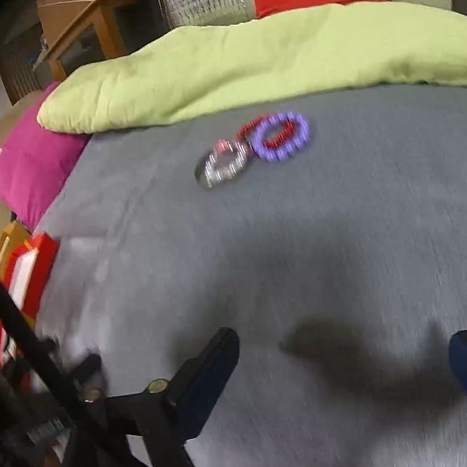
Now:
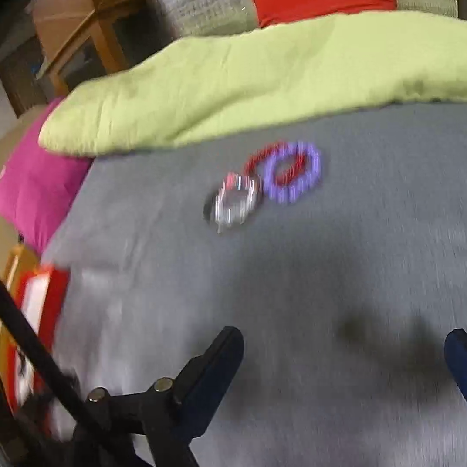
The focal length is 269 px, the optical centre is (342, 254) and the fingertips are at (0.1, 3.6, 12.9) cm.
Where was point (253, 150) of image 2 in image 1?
[245, 121]
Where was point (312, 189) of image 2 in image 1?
[300, 150]
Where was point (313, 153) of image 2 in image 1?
[302, 121]
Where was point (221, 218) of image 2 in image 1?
[212, 176]
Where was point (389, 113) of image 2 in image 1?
[377, 92]
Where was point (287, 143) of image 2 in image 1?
[277, 114]
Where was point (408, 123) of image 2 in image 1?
[395, 101]
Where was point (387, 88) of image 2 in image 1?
[375, 69]
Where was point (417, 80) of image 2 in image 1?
[404, 62]
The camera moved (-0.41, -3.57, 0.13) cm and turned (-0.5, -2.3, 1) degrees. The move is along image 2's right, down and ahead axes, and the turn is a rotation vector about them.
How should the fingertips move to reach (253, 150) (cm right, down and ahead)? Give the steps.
In image 1: (245, 121)
Lens distortion: too large to triangulate
Depth: about 27.3 cm
Right of the camera: about -9.9 cm
Down from the camera: about -11.5 cm
Offset = (right, down, depth) - fingertips = (-9.9, -11.5, 27.3) - (0.1, 3.6, 12.9) = (-10.0, -15.1, 14.4) cm
Between the fingers? no
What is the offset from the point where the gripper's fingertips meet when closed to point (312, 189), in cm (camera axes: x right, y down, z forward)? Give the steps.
In image 1: (300, 150)
Lens distortion: too large to triangulate
Depth: about 22.4 cm
Right of the camera = (x - centre x) * depth / focal length = (312 - 342) * 22.4 / 269 = -2.5 cm
Down from the camera = (y - centre y) * depth / focal length = (189 - 254) * 22.4 / 269 = -5.4 cm
Offset = (right, down, depth) - fingertips = (-2.5, -5.4, 22.4) - (0.1, 3.6, 12.9) = (-2.6, -9.0, 9.5) cm
Between the fingers? no
